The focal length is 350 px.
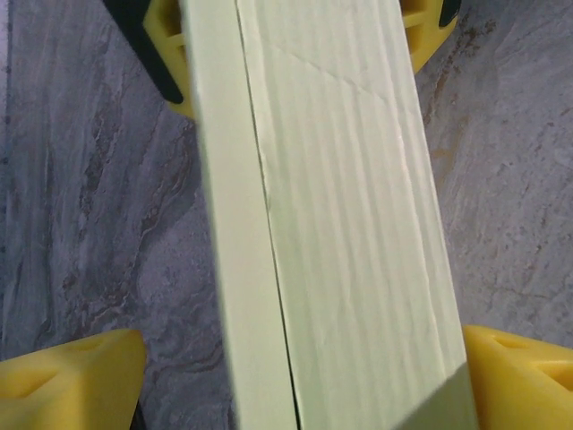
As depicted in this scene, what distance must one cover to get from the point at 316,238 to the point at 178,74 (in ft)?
0.218

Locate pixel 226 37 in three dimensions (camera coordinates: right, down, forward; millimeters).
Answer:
(-13, -37, 72)

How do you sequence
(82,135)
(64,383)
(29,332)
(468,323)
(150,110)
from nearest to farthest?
(64,383) → (468,323) → (150,110) → (82,135) → (29,332)

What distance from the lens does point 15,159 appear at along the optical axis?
424 millimetres

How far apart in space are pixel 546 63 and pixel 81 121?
35.9 centimetres

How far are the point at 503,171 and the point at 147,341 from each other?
0.272 metres

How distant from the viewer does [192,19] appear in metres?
0.071

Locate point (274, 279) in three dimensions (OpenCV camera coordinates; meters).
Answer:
(-0.003, 0.013, 0.069)

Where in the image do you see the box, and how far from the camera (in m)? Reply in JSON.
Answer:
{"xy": [349, 225], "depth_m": 0.075}

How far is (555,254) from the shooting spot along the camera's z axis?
0.134 meters

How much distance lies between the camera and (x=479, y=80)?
147 millimetres

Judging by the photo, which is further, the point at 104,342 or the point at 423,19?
the point at 423,19

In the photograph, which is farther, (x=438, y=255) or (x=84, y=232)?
(x=84, y=232)

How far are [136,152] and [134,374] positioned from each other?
9.11 inches

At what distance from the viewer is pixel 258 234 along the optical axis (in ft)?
0.226

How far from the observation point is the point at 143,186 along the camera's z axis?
27.9 cm

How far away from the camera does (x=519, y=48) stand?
0.456 feet

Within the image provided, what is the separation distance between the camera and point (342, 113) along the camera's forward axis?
0.078m
